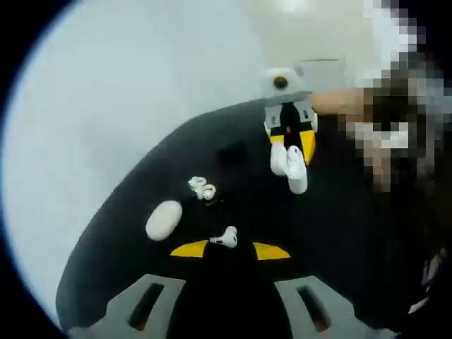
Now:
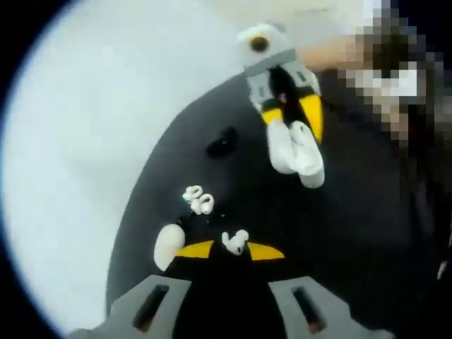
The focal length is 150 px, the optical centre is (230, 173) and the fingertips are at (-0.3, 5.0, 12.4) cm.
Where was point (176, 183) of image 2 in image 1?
[181, 172]
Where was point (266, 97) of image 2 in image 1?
[276, 125]
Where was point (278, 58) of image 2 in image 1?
[292, 96]
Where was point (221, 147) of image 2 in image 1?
[229, 154]
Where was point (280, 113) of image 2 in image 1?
[283, 138]
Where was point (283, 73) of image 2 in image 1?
[293, 109]
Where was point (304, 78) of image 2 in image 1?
[307, 116]
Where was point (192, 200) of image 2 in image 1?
[196, 187]
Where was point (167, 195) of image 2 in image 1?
[171, 179]
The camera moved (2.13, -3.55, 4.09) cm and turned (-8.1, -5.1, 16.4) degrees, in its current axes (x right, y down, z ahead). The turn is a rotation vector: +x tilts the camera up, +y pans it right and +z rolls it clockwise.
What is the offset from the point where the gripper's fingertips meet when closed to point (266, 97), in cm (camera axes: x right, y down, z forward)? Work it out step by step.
In image 1: (276, 125)
Lens distortion: too large to triangulate
Estimated depth ≈ 15.6 cm
Right of the camera ≈ 4.2 cm
Down from the camera ≈ -9.0 cm
Offset = (right, down, depth) - fingertips = (4.2, -9.0, 15.6) - (-0.3, 5.0, 12.4) = (4.5, -14.0, 3.2) cm
Between the fingers? no
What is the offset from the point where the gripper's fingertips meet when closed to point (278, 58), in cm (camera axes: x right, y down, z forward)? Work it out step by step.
In image 1: (292, 96)
Lens distortion: too large to triangulate
Estimated depth ≈ 14.8 cm
Right of the camera ≈ 6.4 cm
Down from the camera ≈ -15.4 cm
Offset = (right, down, depth) - fingertips = (6.4, -15.4, 14.8) - (-0.3, 5.0, 12.4) = (6.7, -20.4, 2.4) cm
Between the fingers? no
